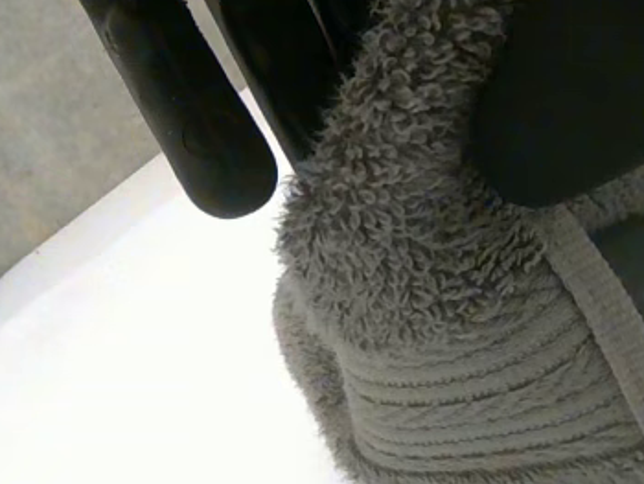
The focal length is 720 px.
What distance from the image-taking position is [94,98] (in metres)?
0.663

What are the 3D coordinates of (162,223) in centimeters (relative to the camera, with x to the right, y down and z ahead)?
(-10.9, -1.4, 52.5)

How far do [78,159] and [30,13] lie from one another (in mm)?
129

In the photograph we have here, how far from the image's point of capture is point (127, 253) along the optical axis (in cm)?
52.4

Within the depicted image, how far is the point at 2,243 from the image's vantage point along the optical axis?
2.289ft

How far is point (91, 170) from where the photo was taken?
2.253ft

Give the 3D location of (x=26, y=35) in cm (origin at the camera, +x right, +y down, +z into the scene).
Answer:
(-24.5, -17.4, 63.4)

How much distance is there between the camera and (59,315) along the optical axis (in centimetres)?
51.0

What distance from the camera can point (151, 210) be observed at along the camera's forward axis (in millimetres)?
566

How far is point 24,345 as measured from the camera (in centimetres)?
51.0

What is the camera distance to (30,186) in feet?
2.241

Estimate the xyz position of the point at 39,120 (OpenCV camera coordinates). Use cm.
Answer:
(-24.3, -10.7, 66.2)

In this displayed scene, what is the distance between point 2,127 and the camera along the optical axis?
660mm
